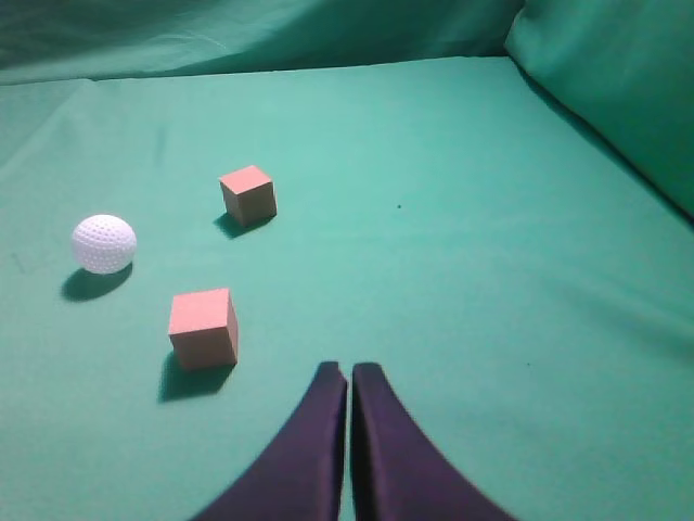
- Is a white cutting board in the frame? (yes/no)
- no
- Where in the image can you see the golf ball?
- (104, 242)
